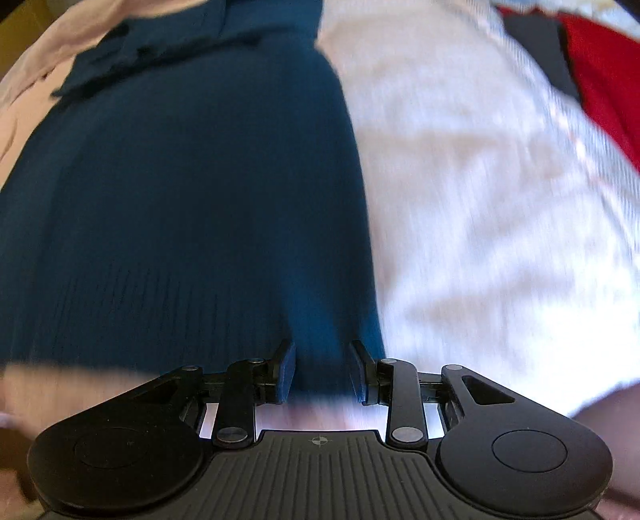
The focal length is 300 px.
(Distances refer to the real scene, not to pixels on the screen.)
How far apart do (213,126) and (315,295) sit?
0.157 metres

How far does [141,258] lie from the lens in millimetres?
162

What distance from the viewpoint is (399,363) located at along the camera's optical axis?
0.097 meters

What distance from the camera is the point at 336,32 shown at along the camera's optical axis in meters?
0.261

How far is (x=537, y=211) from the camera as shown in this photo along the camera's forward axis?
0.179 m

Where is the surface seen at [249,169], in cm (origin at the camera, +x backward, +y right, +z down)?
(-18.8, -4.7, -7.4)

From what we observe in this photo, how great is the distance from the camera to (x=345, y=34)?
0.260 metres

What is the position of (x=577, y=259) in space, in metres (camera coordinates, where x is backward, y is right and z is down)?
(-0.163, 0.194, -0.015)

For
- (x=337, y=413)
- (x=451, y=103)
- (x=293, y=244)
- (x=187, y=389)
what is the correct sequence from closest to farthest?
(x=187, y=389) → (x=337, y=413) → (x=293, y=244) → (x=451, y=103)

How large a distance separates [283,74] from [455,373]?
0.874 feet

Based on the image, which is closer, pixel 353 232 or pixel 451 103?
pixel 353 232

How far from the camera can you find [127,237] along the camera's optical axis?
0.173 meters

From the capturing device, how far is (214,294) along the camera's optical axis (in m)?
0.154

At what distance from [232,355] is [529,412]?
0.424 feet

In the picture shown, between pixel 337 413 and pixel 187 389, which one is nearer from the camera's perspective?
pixel 187 389

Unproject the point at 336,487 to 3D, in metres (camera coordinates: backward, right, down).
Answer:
(-0.044, 0.003, 0.037)

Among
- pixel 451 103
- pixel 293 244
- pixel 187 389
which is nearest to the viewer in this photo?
pixel 187 389

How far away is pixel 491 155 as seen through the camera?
7.78 inches

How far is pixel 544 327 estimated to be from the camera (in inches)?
6.01

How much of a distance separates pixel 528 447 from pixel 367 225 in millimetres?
153

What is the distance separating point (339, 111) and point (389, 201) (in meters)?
0.090
